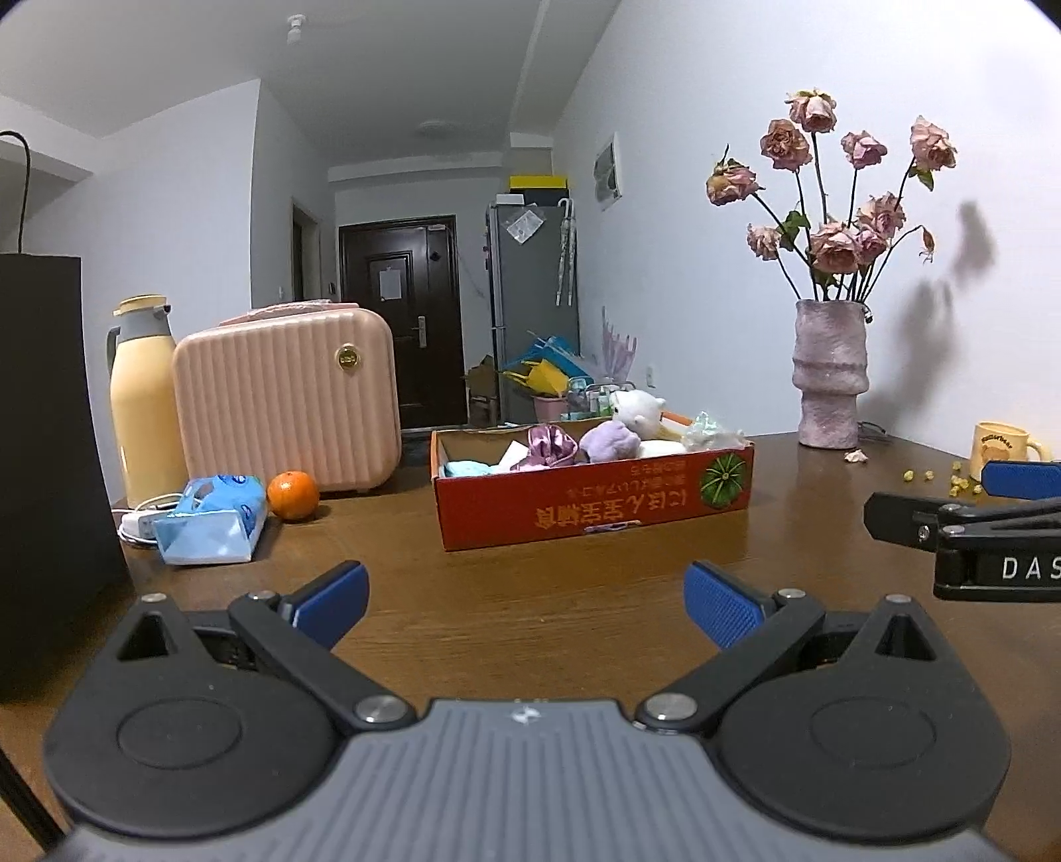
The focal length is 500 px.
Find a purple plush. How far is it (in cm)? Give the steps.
Position in the image: (609, 441)
Edge pixels: (579, 445), (639, 437)
Apparent span = √((639 − 579)² + (445 − 437)²) = 61 px
True span ≈ 6.6 cm
Distance = focal length × true span ÷ apparent span = 500 × 6.6 ÷ 61 = 54.1 cm
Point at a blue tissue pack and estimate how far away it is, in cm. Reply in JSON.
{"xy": [209, 521], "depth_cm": 40.4}
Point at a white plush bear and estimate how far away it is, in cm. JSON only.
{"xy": [637, 408], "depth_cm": 55.0}
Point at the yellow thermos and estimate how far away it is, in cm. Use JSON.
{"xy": [143, 398], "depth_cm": 54.0}
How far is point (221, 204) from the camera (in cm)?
226.2
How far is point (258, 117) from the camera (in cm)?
221.2
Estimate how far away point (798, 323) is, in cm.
71.7
